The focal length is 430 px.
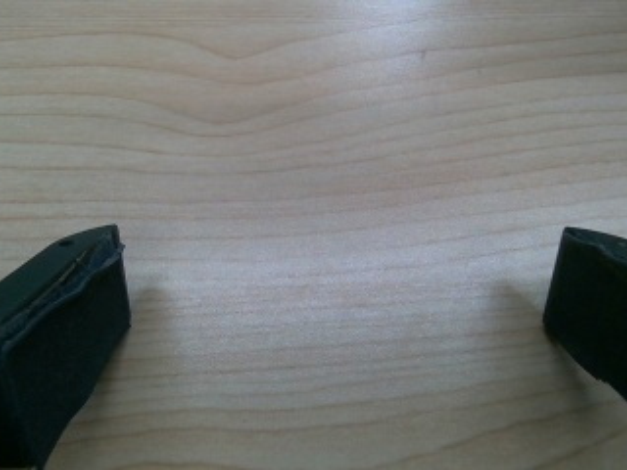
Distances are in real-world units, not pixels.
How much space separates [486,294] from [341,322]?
3.5cm

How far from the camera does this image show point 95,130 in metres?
0.118

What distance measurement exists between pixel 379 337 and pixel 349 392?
1.4 cm

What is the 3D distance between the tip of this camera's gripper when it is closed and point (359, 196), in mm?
14

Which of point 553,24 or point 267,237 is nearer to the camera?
point 267,237

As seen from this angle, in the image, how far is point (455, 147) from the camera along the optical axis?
0.120 meters

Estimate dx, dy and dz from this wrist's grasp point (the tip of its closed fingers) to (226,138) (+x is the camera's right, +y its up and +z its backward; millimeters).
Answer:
(-29, 29, -7)

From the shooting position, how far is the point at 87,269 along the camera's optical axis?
7.0cm

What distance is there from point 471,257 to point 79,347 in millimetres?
88

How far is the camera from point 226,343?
0.095m

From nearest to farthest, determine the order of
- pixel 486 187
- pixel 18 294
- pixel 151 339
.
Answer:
pixel 18 294
pixel 151 339
pixel 486 187

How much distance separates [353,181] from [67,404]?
0.081 metres

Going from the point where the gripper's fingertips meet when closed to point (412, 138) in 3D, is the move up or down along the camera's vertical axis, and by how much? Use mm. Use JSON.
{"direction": "up", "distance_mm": 29}

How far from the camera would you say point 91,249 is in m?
0.073

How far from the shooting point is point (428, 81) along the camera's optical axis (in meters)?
0.130

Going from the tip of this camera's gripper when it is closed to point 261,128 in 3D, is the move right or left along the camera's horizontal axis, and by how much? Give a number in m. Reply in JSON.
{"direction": "left", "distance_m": 0.019}

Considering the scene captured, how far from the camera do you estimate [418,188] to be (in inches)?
4.51

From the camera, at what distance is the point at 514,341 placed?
0.098 meters

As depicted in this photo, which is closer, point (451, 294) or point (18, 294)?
point (18, 294)

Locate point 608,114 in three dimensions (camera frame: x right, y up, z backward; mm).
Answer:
(86, 35, -127)

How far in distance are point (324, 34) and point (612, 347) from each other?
0.114 meters

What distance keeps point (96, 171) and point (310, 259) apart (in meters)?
0.063

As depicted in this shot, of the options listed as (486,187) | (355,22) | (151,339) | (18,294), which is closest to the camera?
(18,294)

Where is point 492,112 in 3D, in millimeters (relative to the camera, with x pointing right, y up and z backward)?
(52, 36, -126)

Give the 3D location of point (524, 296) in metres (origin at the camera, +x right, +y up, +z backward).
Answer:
(0.050, -0.015, -0.103)

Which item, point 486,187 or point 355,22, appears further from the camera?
point 355,22

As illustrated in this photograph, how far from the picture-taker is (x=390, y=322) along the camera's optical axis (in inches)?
3.90
